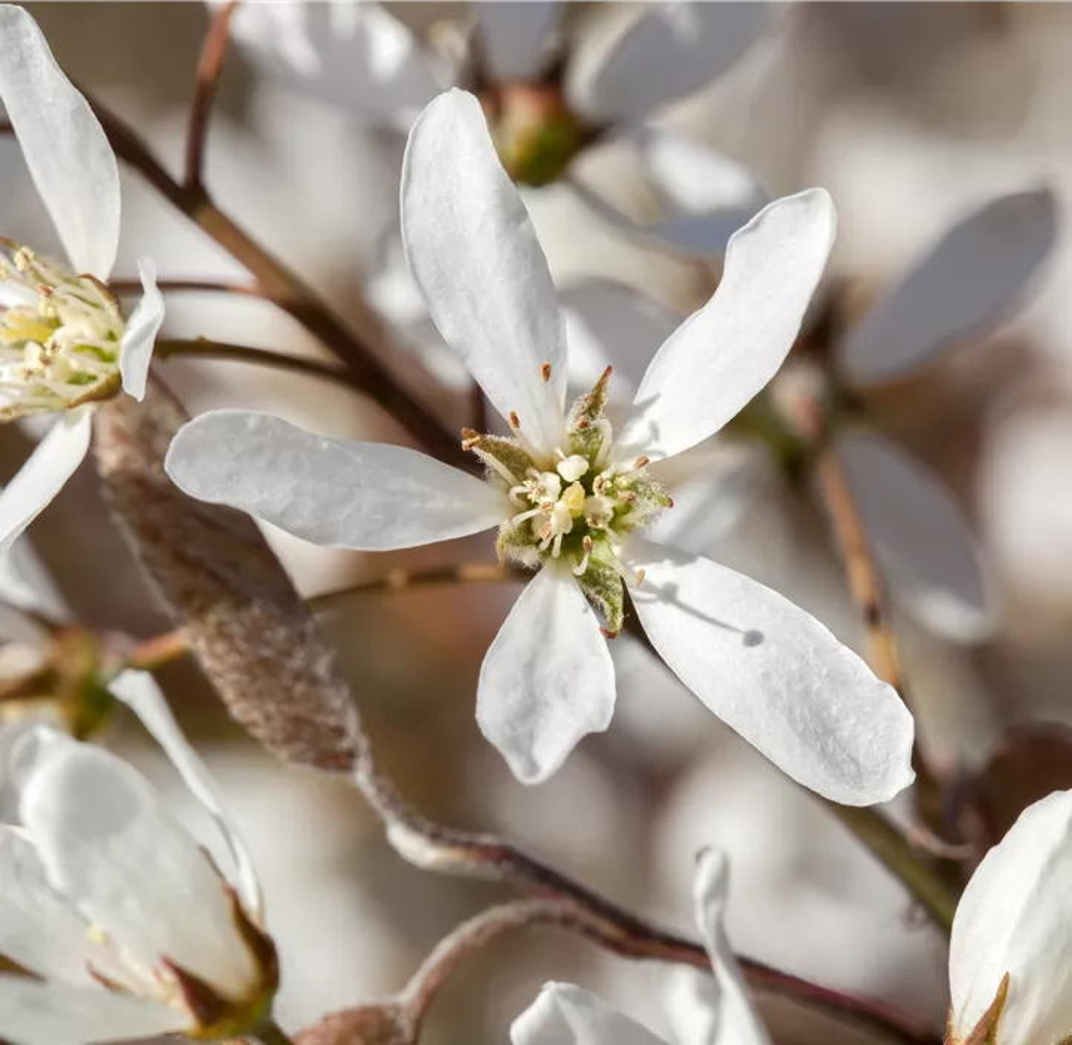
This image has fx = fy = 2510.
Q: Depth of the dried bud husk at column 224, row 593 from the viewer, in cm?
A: 8.7 cm
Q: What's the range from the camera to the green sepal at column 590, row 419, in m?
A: 0.089 m
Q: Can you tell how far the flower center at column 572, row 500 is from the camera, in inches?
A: 3.4 in
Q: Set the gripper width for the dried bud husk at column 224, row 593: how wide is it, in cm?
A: 0.4 cm
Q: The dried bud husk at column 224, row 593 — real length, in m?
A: 0.015 m
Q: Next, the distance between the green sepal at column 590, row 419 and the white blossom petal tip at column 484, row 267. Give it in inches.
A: 0.3 in
